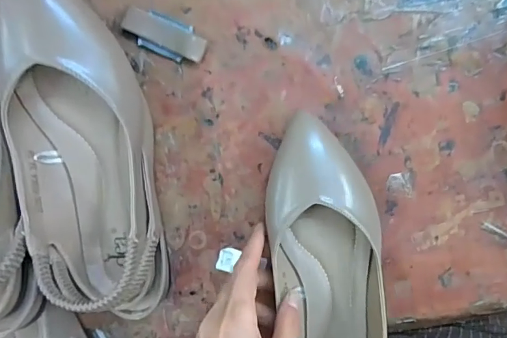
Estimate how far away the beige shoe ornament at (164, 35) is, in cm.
32.5
